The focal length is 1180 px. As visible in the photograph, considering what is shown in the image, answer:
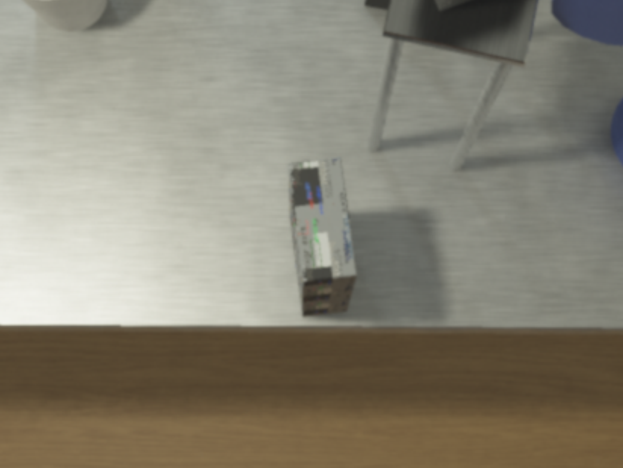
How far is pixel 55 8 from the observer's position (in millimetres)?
965

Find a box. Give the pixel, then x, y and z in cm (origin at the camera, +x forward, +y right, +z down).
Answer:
(321, 237), at (82.5, 0.7, 0.2)

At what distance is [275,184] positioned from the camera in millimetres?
1012

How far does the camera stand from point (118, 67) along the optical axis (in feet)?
3.388

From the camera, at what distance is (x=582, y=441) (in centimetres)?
158.8

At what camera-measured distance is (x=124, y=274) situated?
3.261 feet

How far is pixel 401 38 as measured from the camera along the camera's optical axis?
0.737 meters
